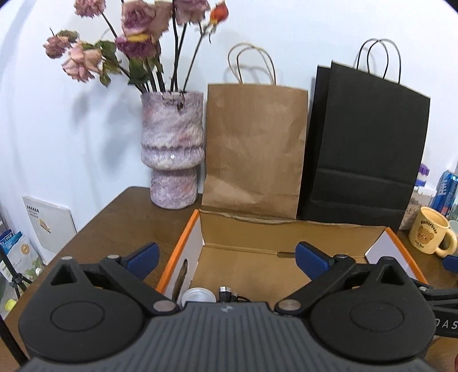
In terms of the image's left and right, which way does the black paper bag at pixel (368,127) go to reach the brown paper bag at pixel (256,124)?
Options: left | right
left
The cardboard box at pixel (245,253) is the target. Which way does the purple vase have to move in the image to reach it, right or left?
Options: left | right
right
Is the purple vase broader than 60 mm?
Options: Yes | No
Yes
